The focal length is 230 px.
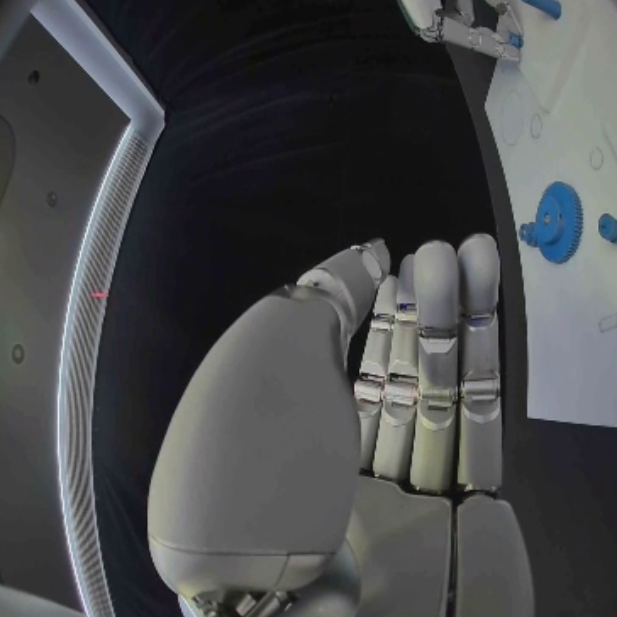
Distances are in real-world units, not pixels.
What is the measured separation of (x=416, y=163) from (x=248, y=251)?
66.6cm

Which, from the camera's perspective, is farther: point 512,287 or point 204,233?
point 204,233

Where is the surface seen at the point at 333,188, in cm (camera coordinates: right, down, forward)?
(8.3, -34.6, 79.0)

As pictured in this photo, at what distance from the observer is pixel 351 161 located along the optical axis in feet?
2.600

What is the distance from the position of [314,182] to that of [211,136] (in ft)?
2.551

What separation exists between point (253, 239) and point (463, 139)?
34.38 inches

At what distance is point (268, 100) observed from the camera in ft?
3.411

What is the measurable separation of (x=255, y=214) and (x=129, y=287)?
85.1 centimetres

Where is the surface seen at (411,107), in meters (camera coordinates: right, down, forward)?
(0.407, -0.688, 0.776)

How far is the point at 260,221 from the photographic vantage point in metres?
0.865

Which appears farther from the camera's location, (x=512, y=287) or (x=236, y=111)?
(x=236, y=111)

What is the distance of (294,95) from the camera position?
0.987m

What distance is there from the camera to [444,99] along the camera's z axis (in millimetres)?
744

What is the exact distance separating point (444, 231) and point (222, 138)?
113.5 cm

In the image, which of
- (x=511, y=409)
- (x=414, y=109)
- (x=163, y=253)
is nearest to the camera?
(x=511, y=409)

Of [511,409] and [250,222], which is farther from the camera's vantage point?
[250,222]

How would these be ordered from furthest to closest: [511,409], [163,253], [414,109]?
[163,253] → [414,109] → [511,409]

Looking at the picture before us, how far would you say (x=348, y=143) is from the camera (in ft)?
2.686

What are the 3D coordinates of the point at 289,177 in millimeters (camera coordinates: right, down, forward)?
(-82, -419, 869)

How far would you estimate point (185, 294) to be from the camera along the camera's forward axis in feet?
3.044

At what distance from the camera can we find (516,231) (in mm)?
210

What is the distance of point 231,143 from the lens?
41.38 inches

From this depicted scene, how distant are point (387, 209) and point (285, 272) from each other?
0.377 meters
